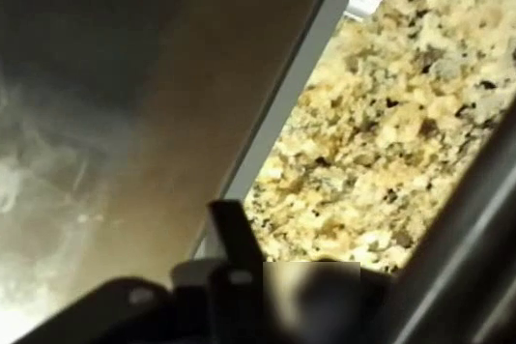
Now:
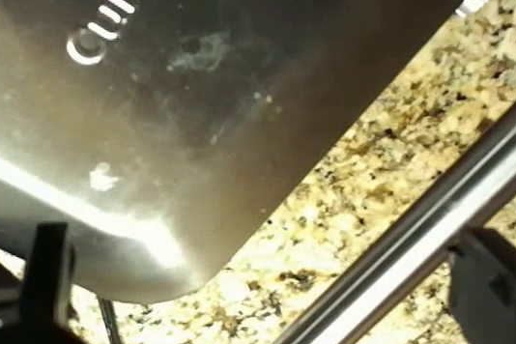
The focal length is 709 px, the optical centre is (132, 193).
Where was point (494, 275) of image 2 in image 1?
on the gripper
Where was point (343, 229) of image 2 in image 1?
hidden
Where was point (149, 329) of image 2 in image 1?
out of view
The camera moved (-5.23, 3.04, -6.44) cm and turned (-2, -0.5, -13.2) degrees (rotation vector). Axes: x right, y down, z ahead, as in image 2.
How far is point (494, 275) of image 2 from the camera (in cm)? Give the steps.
Match in image 1: it moves with the camera, so can't triangulate
Depth by eye ≈ 14.0 cm
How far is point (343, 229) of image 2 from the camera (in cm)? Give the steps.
Match in image 1: hidden, so can't triangulate
Depth by eye ≈ 46.1 cm
